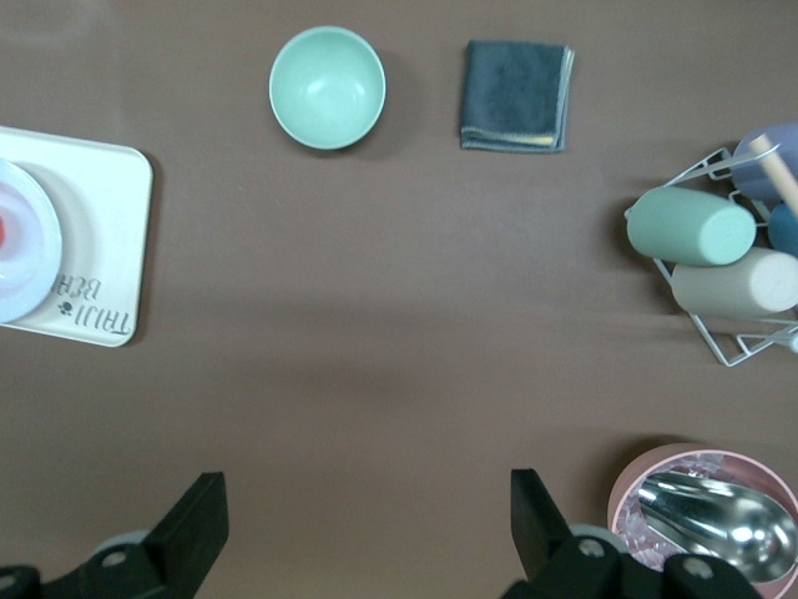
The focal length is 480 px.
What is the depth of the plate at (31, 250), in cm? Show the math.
Physical size ≈ 18.0 cm
Edges: (31, 177), (31, 311)
Size in the image = 311 - 177 = 134 px
Distance = focal length × physical size / size in the image = 480 × 18.0 / 134 = 64.5 cm
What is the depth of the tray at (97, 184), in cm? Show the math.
Physical size ≈ 26.6 cm
Edges: (56, 335), (78, 139)
Size in the image = √((78 - 56)² + (335 - 139)²) = 197 px
Distance = focal length × physical size / size in the image = 480 × 26.6 / 197 = 64.8 cm
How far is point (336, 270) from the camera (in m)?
0.617
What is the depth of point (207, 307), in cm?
63.8
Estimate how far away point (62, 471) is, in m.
0.680
